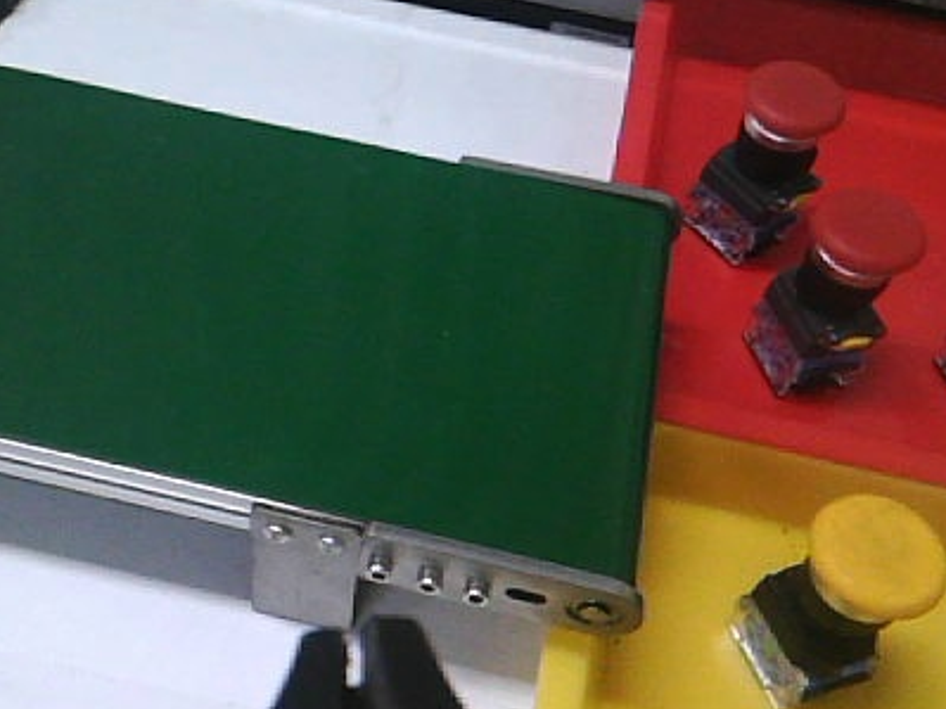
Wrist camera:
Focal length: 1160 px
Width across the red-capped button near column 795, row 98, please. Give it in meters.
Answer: 0.034 m
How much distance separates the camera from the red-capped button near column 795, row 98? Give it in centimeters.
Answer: 42.8 cm
